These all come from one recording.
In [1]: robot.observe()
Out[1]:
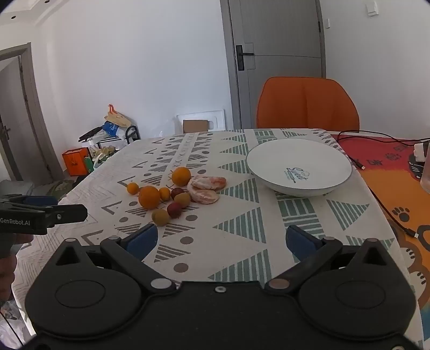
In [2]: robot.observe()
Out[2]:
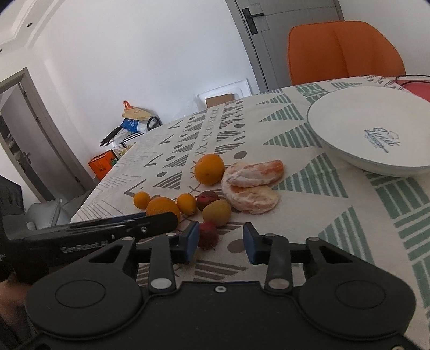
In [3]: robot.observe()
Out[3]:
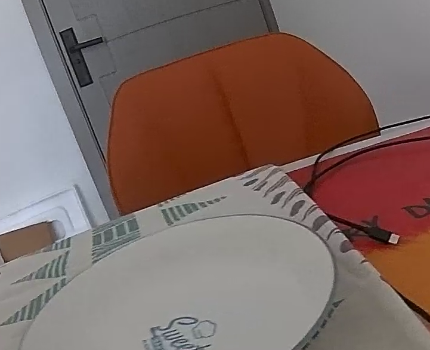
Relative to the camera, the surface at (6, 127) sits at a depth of 160 centimetres.
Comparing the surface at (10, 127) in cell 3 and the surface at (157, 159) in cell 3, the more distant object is the surface at (10, 127) in cell 3.
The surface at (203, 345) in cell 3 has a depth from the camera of 26 centimetres.
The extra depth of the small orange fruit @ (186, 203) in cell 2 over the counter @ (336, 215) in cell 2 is 6 centimetres.
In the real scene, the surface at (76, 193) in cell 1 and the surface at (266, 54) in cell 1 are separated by 169 centimetres, point to point.
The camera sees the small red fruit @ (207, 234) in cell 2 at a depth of 17 centimetres.
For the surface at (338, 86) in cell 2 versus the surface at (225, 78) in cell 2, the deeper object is the surface at (225, 78) in cell 2.
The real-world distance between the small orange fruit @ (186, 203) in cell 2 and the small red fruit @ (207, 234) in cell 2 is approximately 6 centimetres.
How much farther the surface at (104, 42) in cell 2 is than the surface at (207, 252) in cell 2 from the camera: 120 centimetres.
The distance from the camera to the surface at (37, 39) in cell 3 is 154 centimetres.
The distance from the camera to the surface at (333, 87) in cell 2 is 35 centimetres.
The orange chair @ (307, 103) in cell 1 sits 80 centimetres from the camera.
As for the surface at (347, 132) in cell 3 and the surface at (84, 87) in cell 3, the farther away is the surface at (84, 87) in cell 3.
